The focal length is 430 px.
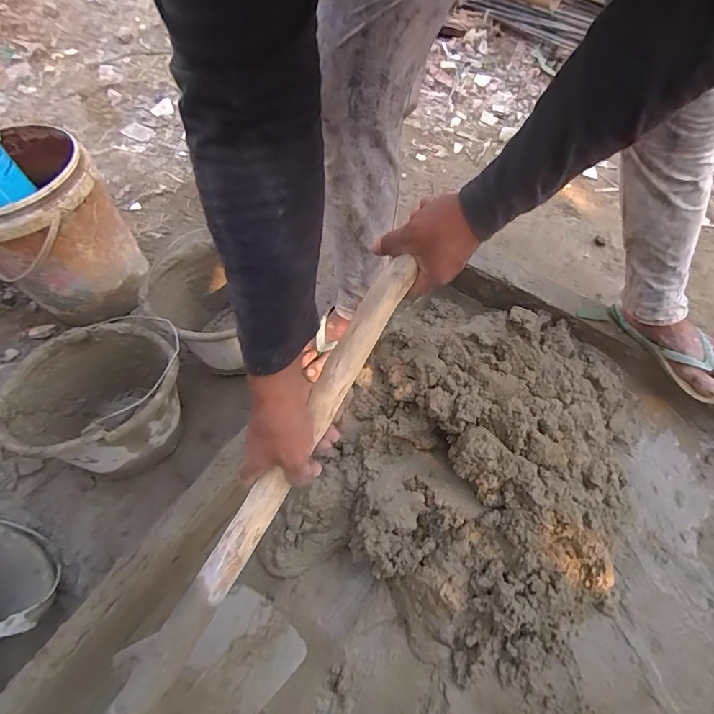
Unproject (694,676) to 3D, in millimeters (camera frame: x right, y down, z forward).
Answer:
(587, 554, 722)

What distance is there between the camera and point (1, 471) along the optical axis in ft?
3.154

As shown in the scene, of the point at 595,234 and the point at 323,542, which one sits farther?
the point at 595,234

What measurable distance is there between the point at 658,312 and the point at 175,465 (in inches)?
40.40

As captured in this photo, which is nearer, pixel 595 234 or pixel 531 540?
pixel 531 540

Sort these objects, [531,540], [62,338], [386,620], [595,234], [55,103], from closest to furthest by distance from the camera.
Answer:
[531,540], [386,620], [62,338], [595,234], [55,103]

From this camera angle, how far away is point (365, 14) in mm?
458

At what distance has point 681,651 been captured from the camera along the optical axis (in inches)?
29.12

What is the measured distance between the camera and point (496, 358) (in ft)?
2.905

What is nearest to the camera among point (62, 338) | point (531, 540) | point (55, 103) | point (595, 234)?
point (531, 540)

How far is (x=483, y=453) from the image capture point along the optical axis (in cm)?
73.9

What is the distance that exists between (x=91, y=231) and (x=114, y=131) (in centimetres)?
82.9

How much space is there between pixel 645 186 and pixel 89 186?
105.1 cm

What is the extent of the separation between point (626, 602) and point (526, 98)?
5.079 feet

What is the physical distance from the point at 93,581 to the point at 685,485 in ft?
3.874

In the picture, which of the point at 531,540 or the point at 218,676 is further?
the point at 531,540

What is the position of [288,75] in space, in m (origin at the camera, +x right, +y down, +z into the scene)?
(-0.046, -0.195, 0.303)

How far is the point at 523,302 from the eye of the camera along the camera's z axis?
968mm

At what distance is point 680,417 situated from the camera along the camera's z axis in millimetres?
908

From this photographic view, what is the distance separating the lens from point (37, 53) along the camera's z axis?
1865 mm

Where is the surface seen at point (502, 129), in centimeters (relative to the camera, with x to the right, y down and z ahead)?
(49.2, -76.4, 143.1)

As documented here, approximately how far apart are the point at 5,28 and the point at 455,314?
8.012 feet

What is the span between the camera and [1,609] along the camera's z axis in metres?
0.811
